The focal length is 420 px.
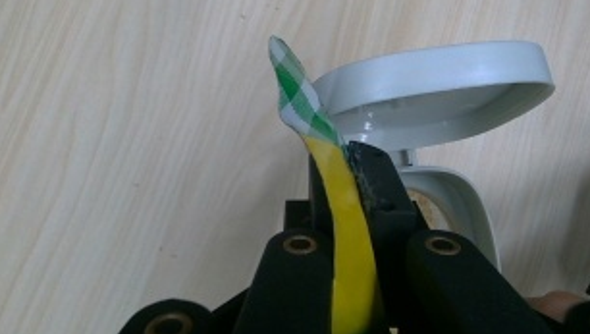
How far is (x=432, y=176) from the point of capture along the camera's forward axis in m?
0.178

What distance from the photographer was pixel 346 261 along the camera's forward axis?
0.075 metres

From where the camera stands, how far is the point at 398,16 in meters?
0.288

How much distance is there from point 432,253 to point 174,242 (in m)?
0.232

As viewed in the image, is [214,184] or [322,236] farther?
[214,184]

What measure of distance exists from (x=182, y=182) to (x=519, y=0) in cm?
26.8

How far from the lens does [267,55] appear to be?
0.286m

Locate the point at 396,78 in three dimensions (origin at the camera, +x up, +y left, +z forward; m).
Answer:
(0.022, -0.025, 0.103)

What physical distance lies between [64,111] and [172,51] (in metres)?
0.082

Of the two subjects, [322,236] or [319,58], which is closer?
[322,236]

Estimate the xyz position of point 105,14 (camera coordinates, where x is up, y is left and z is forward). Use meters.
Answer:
(0.106, 0.132, 0.290)

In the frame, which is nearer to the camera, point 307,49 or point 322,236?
point 322,236

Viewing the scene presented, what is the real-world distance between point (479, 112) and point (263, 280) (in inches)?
4.74

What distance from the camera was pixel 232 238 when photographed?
0.276 meters

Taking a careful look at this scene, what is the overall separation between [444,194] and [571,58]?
18.8 cm

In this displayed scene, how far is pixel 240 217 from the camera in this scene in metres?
0.277

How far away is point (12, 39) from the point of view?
0.289m

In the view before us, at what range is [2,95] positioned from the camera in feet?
0.937

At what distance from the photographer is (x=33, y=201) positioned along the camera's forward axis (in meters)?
0.279

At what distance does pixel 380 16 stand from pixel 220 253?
0.640ft

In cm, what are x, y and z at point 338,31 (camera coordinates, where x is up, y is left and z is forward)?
(9.4, -3.0, 28.8)
